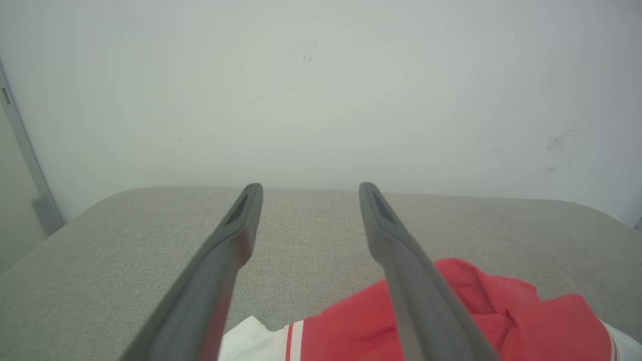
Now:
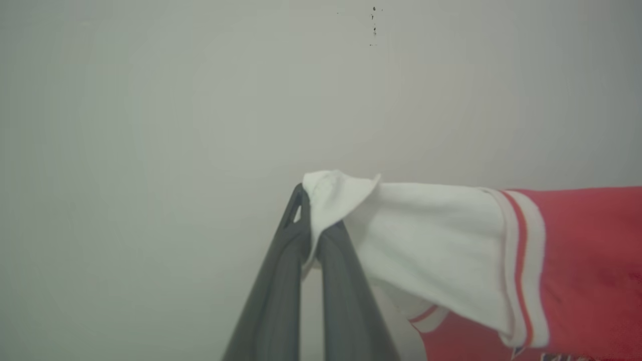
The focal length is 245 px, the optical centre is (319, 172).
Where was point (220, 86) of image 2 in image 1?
out of view
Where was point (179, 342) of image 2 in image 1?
[184, 161]
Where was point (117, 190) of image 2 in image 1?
[150, 29]
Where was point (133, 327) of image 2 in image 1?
[150, 146]
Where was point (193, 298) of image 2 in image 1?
[198, 125]
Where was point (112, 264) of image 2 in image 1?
[140, 90]
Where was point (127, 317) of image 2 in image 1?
[147, 136]
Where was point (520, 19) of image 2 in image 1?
out of view
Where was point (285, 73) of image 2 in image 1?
out of view
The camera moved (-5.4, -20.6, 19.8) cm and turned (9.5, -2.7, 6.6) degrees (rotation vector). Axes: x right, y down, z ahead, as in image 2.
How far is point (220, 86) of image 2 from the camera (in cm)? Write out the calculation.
Same point in image 1: out of view, so can't triangulate
Depth ≈ 34.2 cm
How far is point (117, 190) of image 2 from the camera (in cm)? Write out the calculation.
Same point in image 1: (150, 29)
Lens distortion: too large to triangulate
Depth ≈ 37.1 cm
